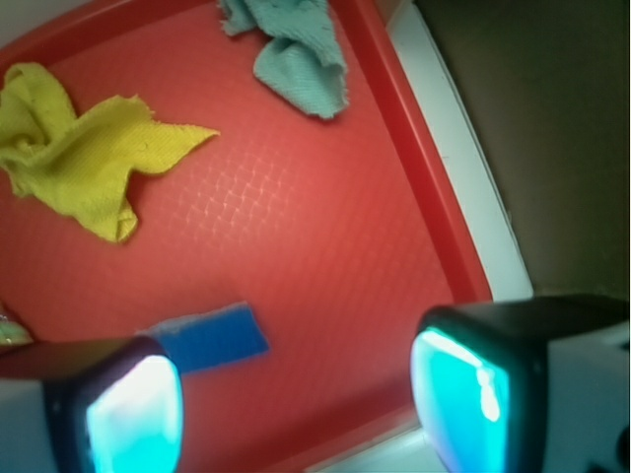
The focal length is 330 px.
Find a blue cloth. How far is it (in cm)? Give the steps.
Position in the image: (220, 337)
Endpoints: (200, 314), (213, 367)
Size in the image = sqrt((213 - 200)**2 + (367 - 314)**2) = 55 px
Real size ~ 3.0 cm
Distance from the camera = focal length * real size / size in the image = 330 * 3.0 / 55 = 18.0 cm
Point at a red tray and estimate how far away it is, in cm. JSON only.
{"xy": [292, 217], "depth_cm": 19.7}
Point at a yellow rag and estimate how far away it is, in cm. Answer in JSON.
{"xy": [71, 162], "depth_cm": 16.6}
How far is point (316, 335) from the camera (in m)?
0.20
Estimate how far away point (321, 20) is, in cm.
17.2
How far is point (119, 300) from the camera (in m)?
0.18
